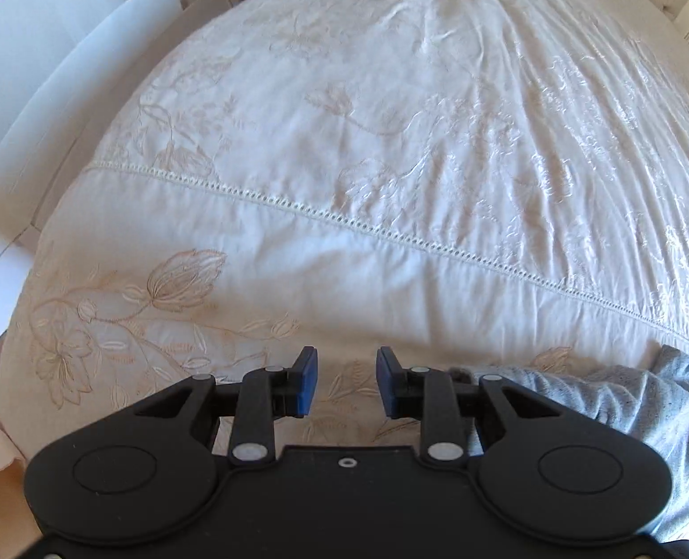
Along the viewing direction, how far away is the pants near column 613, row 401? 0.141 metres
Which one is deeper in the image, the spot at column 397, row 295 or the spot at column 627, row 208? The spot at column 627, row 208
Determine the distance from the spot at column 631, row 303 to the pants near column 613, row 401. 0.151 metres
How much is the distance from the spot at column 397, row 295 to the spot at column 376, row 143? 0.120 metres
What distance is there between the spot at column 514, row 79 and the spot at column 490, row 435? 0.377 metres
